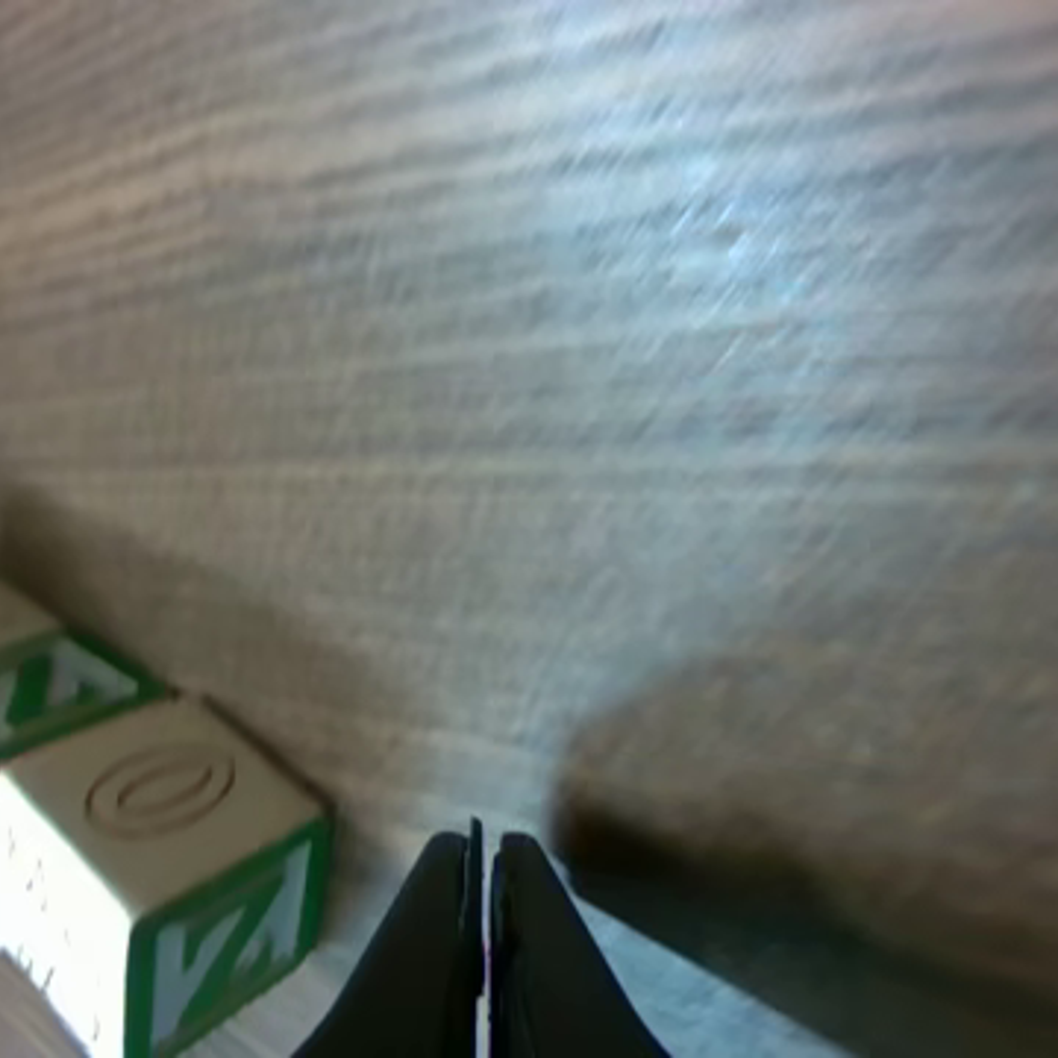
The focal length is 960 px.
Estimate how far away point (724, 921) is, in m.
0.09
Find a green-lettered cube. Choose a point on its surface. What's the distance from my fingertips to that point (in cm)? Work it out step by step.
Where the fingertips would meet: pixel (482, 876), depth ≈ 9.5 cm
Green-lettered cube: pixel (163, 833), depth ≈ 11.3 cm
Ahead = object depth - fingertip depth = 11.3 - 9.5 = 1.8 cm
Right of the fingertips ≈ -3.8 cm
Down from the fingertips ≈ 0.2 cm
Straight-line distance = sqrt(ahead^2 + right^2 + down^2) = sqrt(1.8^2 + (-3.8)^2 + 0.2^2) = 4.2 cm
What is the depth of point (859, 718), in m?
0.07
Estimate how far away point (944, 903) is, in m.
0.07
